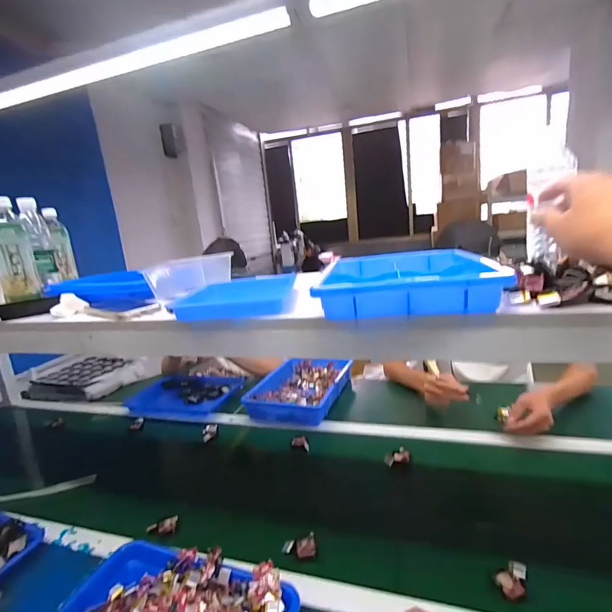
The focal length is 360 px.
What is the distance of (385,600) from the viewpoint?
522 millimetres

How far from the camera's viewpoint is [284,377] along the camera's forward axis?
1.207m

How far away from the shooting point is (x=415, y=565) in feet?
2.293

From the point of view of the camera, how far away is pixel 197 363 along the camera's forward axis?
4.215 feet

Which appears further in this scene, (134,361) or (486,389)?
(134,361)

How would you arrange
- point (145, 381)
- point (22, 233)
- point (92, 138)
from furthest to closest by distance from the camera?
point (92, 138) > point (145, 381) > point (22, 233)

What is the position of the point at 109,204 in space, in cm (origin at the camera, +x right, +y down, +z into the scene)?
(-117.3, -60.7, 216.6)

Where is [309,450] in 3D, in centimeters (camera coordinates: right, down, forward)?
(0.8, 34.0, 85.9)

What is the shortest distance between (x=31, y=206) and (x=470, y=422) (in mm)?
1267

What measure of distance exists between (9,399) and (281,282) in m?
1.197

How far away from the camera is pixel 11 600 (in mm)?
569

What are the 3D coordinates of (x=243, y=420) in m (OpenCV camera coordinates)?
(-0.179, 0.326, 1.034)

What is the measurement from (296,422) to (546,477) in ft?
1.799

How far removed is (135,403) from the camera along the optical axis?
116.5 centimetres

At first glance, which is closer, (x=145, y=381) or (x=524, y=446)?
(x=524, y=446)

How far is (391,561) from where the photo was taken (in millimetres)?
702

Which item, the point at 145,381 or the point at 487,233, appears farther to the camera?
the point at 145,381

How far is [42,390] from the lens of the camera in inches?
49.59

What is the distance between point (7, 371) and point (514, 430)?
1563mm

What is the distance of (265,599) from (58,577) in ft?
1.264

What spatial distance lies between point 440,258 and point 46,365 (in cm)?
152.5

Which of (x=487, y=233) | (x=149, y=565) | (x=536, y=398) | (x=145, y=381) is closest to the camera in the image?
(x=149, y=565)

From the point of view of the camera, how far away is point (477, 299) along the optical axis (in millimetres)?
393
